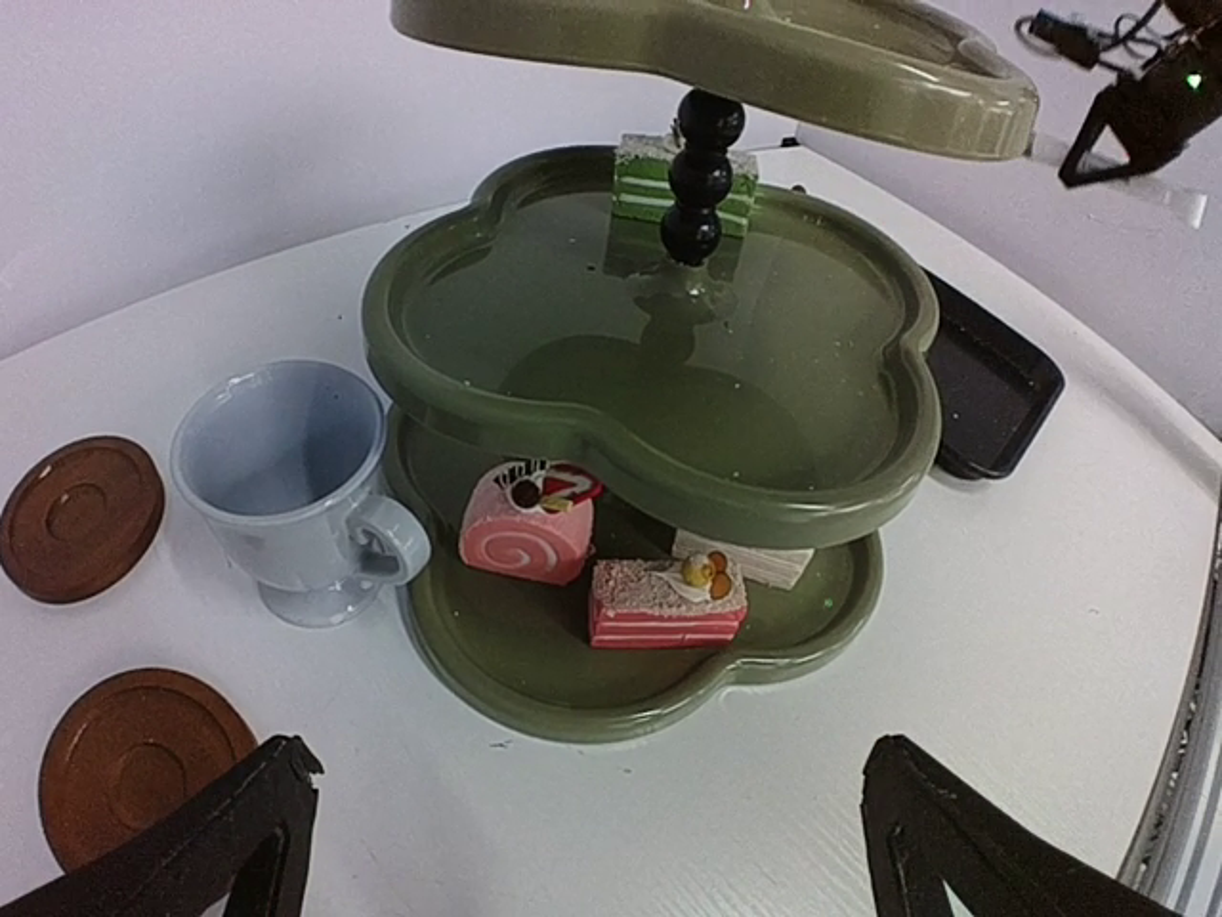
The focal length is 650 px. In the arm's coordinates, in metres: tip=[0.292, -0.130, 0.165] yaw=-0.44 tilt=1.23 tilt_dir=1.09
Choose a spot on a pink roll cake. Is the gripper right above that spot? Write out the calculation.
Pink roll cake: at (506, 539)
Where the gripper would land: (538, 887)
Gap right in the image: about -0.022 m
Gap up in the image: about 0.143 m
Image right, in the arm's axes = (cos(yaw), sin(yaw)) = (cos(-0.44), sin(-0.44)) = (0.905, -0.426)
Image up, in the arm's axes = (-sin(yaw), cos(yaw)) = (0.426, 0.905)
Move = gap right * image right + gap up * image up = -0.022 * (0.905, -0.426) + 0.143 * (0.426, 0.905) = (0.041, 0.139) m
Target = tip + move = (0.292, -0.130) + (0.041, 0.139) = (0.333, 0.009) m
Length of the move = sqrt(0.041^2 + 0.139^2) = 0.145 m
Lined up (within 0.02 m)? 0.145 >= 0.02, so no
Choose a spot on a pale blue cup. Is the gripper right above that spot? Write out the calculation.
Pale blue cup: at (277, 449)
Where the gripper would land: (538, 887)
Gap right in the image: about -0.130 m
Gap up in the image: about 0.160 m
Image right, in the arm's axes = (cos(yaw), sin(yaw)) = (cos(-0.44), sin(-0.44)) = (0.905, -0.426)
Image up, in the arm's axes = (-sin(yaw), cos(yaw)) = (0.426, 0.905)
Move = gap right * image right + gap up * image up = -0.130 * (0.905, -0.426) + 0.160 * (0.426, 0.905) = (-0.049, 0.200) m
Target = tip + move = (0.292, -0.130) + (-0.049, 0.200) = (0.243, 0.070) m
Length of the move = sqrt((-0.049)^2 + 0.200^2) = 0.206 m
Lined up (within 0.02 m)? 0.206 >= 0.02, so no
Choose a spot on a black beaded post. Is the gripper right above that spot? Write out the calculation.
Black beaded post: at (711, 119)
Where the gripper would land: (538, 887)
Gap right in the image: about 0.033 m
Gap up in the image: about 0.184 m
Image right, in the arm's axes = (cos(yaw), sin(yaw)) = (cos(-0.44), sin(-0.44)) = (0.905, -0.426)
Image up, in the arm's axes = (-sin(yaw), cos(yaw)) = (0.426, 0.905)
Move = gap right * image right + gap up * image up = 0.033 * (0.905, -0.426) + 0.184 * (0.426, 0.905) = (0.108, 0.152) m
Target = tip + move = (0.292, -0.130) + (0.108, 0.152) = (0.400, 0.022) m
Length of the move = sqrt(0.108^2 + 0.152^2) = 0.186 m
Lined up (within 0.02 m)? 0.186 >= 0.02, so no
